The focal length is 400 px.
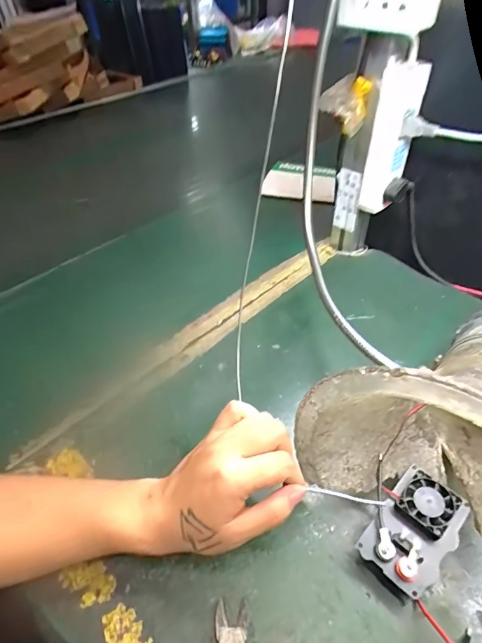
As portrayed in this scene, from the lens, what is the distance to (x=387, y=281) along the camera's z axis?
0.59 metres

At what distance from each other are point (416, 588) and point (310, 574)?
80mm

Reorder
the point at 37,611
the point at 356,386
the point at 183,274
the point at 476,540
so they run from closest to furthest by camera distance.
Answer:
the point at 356,386
the point at 37,611
the point at 476,540
the point at 183,274

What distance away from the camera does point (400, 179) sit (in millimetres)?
540

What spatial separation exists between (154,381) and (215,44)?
1.81 m

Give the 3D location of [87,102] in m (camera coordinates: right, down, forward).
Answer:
(-0.525, -0.747, 1.377)

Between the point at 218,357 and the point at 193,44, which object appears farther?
the point at 193,44

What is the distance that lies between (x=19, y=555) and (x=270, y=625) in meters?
0.20

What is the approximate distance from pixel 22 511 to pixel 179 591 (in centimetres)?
13.9

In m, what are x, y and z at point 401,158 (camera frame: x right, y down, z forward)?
(0.208, -0.211, 0.523)

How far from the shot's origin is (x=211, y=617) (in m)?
0.31

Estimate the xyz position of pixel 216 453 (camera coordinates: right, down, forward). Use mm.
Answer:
(-19, 102, 312)

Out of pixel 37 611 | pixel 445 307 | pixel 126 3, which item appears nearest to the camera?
pixel 37 611

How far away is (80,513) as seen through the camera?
1.030 ft

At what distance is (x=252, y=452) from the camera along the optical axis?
312 mm

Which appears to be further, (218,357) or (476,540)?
(218,357)

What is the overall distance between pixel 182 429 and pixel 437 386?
0.27m

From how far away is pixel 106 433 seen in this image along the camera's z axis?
1.385ft

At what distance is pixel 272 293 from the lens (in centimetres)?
58.4

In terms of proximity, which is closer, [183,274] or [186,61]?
[183,274]

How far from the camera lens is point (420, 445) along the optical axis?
37.2 cm

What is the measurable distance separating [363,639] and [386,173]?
1.618ft

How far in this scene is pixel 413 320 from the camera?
0.54 metres
